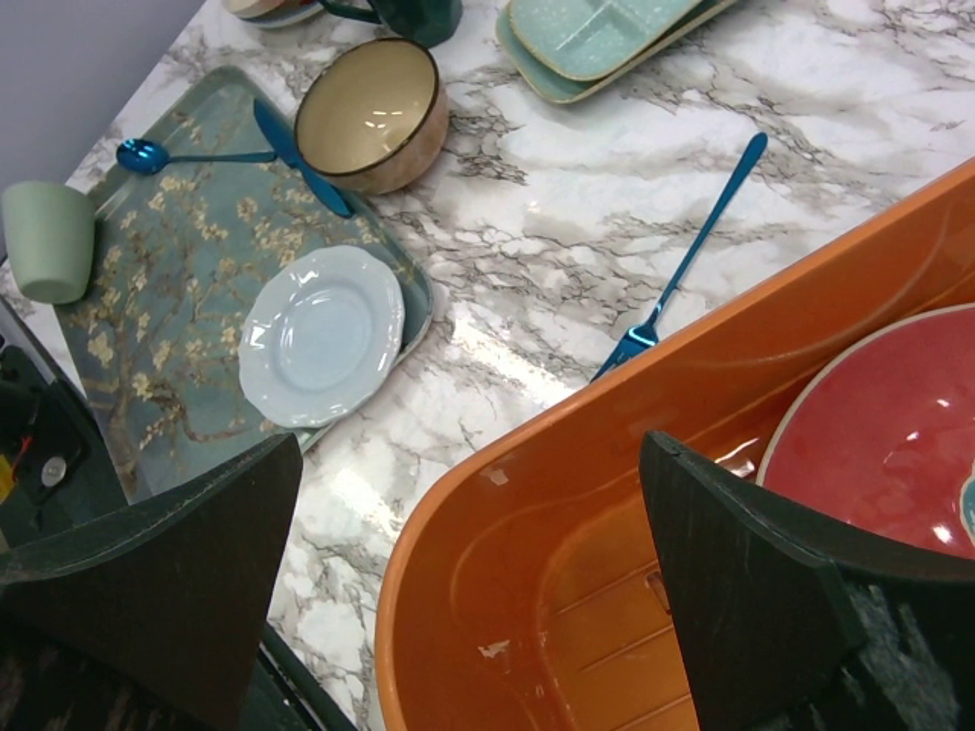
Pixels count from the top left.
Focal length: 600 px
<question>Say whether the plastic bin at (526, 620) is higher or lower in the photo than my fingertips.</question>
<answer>Lower.</answer>
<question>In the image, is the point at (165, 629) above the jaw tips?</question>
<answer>No.</answer>
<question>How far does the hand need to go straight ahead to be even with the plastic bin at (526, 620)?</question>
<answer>~2 centimeters.</answer>
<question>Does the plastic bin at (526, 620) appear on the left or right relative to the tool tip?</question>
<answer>Right.</answer>
